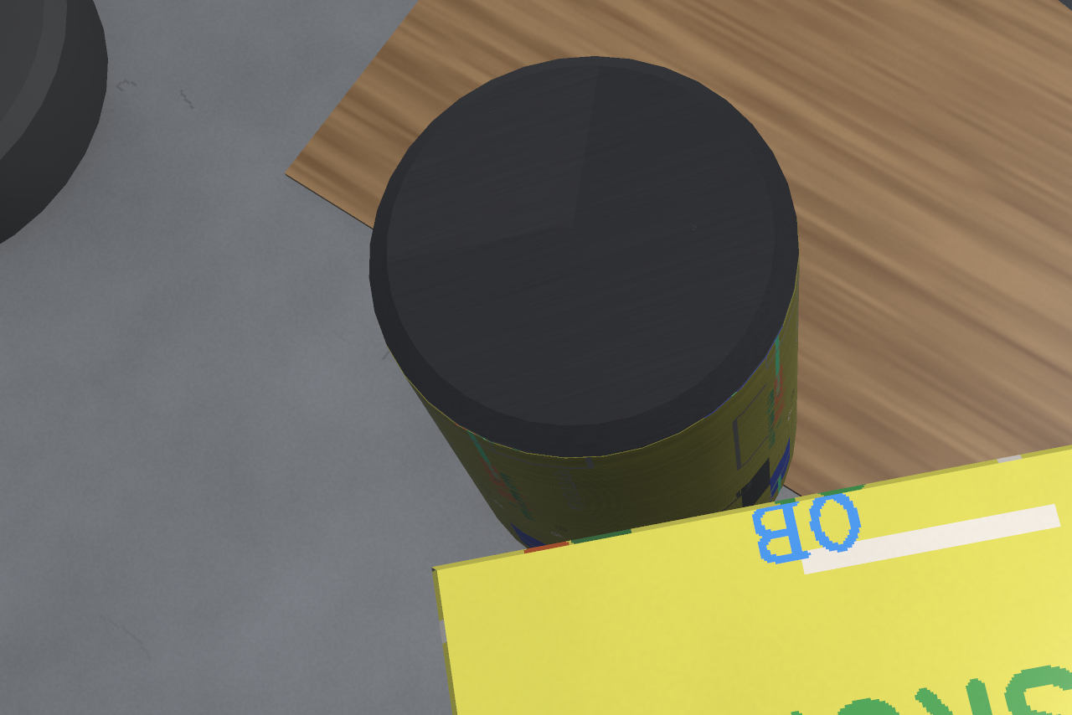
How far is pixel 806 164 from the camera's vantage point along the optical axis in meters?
0.410

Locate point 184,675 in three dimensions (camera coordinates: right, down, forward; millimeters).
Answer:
(-80, 72, 391)

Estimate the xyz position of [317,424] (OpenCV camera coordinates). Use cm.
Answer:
(-5.1, 1.6, 40.7)

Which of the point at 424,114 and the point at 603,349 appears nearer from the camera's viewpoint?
the point at 603,349

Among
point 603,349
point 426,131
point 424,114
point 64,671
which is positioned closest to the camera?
point 603,349

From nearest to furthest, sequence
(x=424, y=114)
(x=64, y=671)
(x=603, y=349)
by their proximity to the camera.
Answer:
(x=603, y=349) → (x=64, y=671) → (x=424, y=114)

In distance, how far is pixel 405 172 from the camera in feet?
0.986

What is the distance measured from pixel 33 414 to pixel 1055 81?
257 millimetres

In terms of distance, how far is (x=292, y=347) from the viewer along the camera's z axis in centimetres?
41.4

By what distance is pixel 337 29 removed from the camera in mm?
442

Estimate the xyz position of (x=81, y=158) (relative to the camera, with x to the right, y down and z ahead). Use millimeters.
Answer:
(-114, -50, 435)

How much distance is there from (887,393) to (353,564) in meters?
0.127

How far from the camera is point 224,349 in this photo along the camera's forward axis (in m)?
0.417

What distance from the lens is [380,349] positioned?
411 millimetres

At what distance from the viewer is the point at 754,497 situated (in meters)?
0.355

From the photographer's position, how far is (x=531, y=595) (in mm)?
227

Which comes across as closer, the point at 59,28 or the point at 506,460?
the point at 506,460

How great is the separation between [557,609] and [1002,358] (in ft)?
0.637

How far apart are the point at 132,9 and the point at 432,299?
20.1 centimetres

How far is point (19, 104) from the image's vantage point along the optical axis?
40.7cm

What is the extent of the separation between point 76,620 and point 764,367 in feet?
0.627

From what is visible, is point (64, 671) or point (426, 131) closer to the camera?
point (426, 131)

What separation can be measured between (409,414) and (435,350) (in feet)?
0.387
